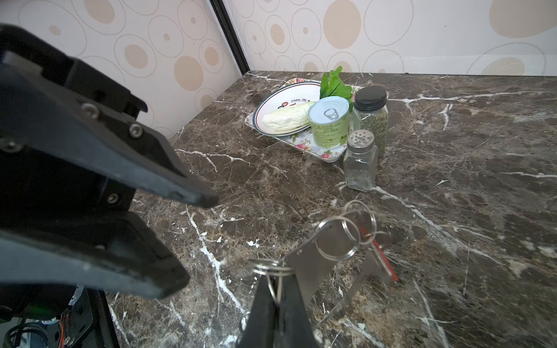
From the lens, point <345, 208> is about 11.7 inches away.
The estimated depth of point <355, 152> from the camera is 10.1 inches.
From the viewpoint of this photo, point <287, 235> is 12.0 inches away.
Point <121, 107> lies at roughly 4.8 inches from the camera.
